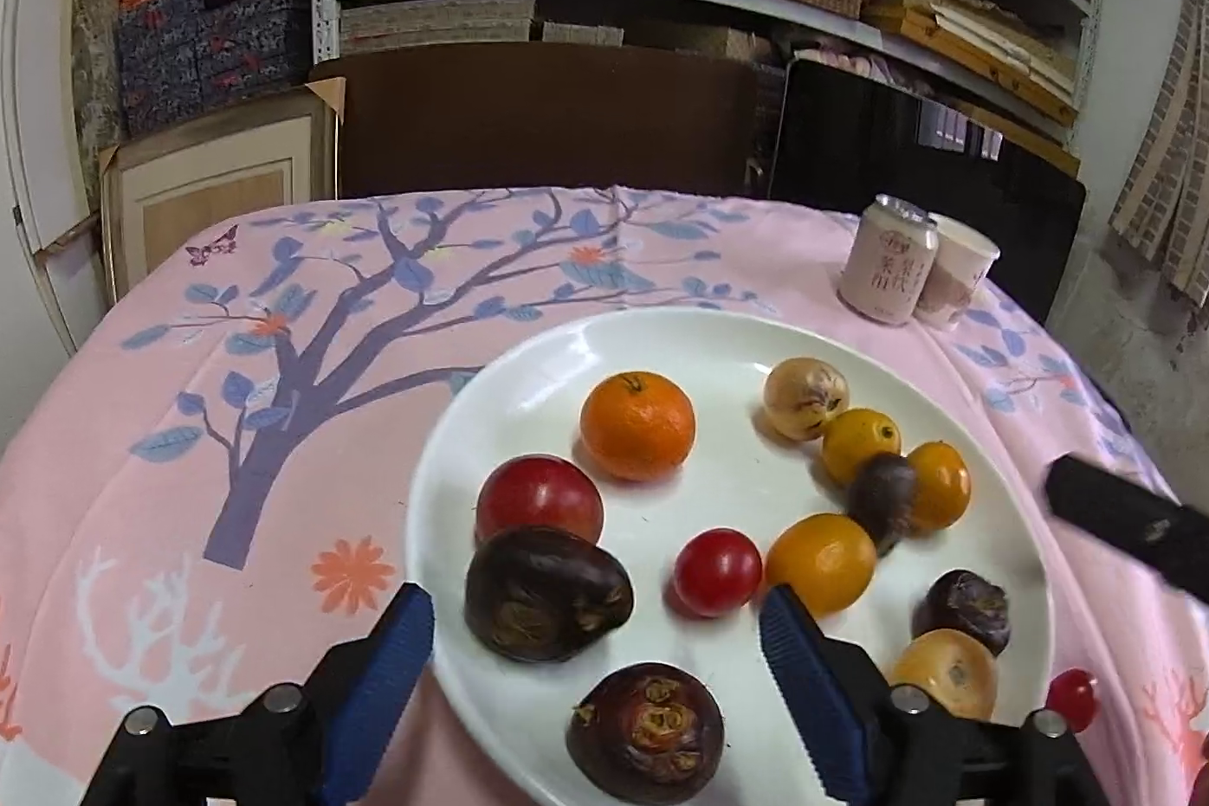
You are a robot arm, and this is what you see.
[request] When the paper cup is dragged toward the photo's centre, which side of it leads, left or right?
[reply] left
[request] Would sliding the dark wrinkled fruit at 542,591 leftward in the image start closing the horizontal gap to the paper cup?
[reply] no
[request] Sorting by position in the frame with the lowest in the image listed first, which of the dark wrinkled fruit at 542,591 or the paper cup comes first?
[reply] the dark wrinkled fruit
[request] If a gradient fades the image to black at its bottom edge, which of the paper cup or the dark wrinkled fruit at 542,591 would be dimmed more?
[reply] the dark wrinkled fruit
